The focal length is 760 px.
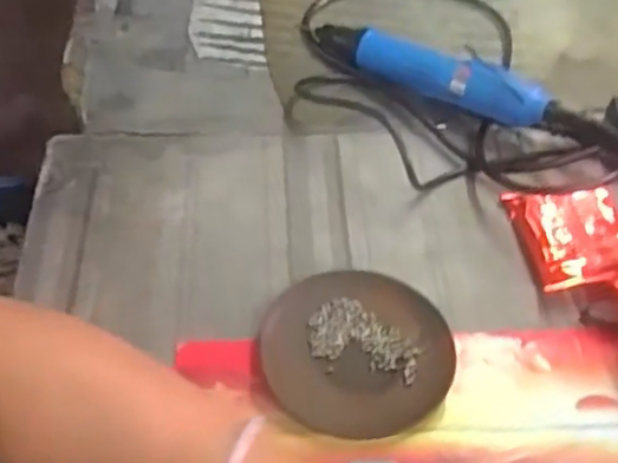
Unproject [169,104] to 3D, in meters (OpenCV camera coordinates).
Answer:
(-0.114, -0.104, 0.631)

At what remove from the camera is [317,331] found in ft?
1.582

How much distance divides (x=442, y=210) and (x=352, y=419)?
186mm

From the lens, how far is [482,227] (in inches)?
21.79

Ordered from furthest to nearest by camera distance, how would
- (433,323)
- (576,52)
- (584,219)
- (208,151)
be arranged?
(576,52) → (208,151) → (584,219) → (433,323)

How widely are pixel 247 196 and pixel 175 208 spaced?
5.3 cm

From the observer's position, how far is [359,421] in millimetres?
445

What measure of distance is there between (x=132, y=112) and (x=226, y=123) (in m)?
0.075

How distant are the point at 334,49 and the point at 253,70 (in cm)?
7.4

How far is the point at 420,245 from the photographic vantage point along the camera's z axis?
21.25 inches

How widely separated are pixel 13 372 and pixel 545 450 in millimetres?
293

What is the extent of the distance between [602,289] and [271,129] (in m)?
0.282

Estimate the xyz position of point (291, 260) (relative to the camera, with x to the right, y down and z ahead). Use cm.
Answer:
(-1.2, 2.0, 52.3)

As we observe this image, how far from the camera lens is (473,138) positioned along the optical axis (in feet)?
2.025

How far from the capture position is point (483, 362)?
0.477 meters

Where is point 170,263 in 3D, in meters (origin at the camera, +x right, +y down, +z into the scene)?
(-0.093, 0.022, 0.517)

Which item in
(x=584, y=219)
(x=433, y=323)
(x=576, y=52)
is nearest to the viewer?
(x=433, y=323)

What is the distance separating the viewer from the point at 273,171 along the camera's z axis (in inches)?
22.84

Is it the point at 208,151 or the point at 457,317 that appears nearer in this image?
the point at 457,317

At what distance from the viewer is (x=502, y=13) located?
737 mm

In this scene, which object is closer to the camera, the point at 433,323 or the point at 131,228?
the point at 433,323

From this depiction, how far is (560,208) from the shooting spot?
0.546m
